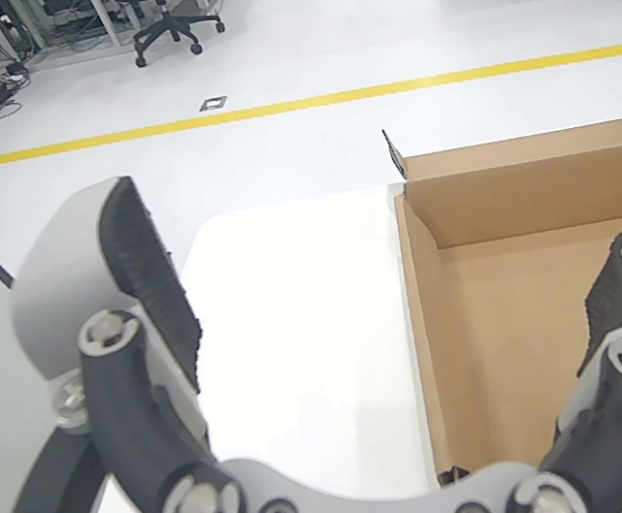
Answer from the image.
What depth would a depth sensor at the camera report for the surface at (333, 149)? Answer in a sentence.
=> It's 1.79 meters away.
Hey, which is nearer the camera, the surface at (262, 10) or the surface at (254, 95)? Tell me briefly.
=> the surface at (254, 95)
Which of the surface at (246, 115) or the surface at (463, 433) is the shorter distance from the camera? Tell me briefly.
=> Closer: the surface at (463, 433)
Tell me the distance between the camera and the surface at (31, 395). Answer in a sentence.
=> Its depth is about 0.60 meters.
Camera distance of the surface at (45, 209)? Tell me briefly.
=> 2.03 meters.
